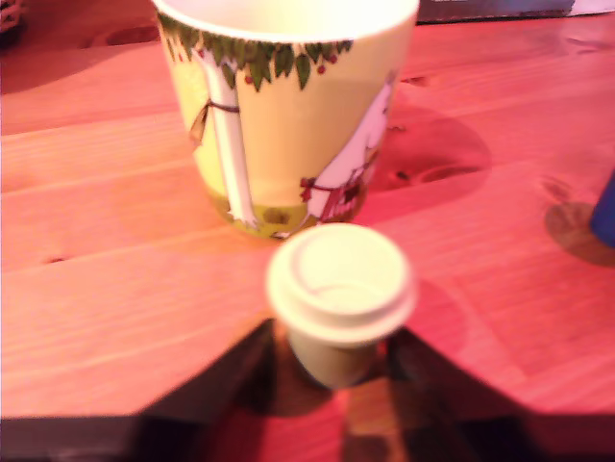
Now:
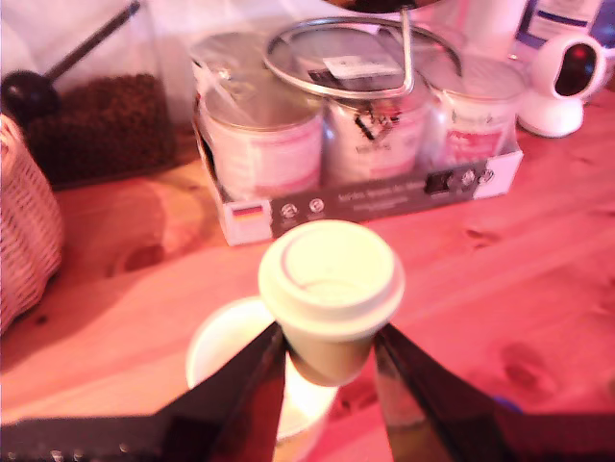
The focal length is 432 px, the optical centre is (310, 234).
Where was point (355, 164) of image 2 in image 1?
out of view
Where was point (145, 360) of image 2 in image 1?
[115, 117]
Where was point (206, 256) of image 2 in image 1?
hidden
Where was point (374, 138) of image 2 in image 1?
out of view
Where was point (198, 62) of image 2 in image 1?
out of view
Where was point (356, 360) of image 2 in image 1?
moved
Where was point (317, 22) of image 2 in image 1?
out of view
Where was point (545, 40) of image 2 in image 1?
out of view
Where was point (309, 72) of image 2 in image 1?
out of view
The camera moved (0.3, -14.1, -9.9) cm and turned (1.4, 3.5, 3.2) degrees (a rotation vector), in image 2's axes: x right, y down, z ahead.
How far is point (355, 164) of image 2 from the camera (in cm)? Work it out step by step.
Match in image 1: out of view, so can't triangulate
Depth ≈ 38.7 cm
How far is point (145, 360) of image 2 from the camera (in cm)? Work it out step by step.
Match in image 1: (115, 117)
Lens distortion: small
With the camera's turn undone = (115, 117) rotated by (-1.4, -3.5, -3.2) degrees = (77, 137)
Disparity in y = 137 - 360 = -223 px
Pixels from centre = 137 - 234 = -97 px
Depth = (focal length · move down - pixels from centre · move ahead) / disparity = (432 · (-14.1) - (-97) · (-9.9)) / (-223) = (-6091.2 - 960.3) / (-223) = -7051.5 / (-223) = 31.6 cm
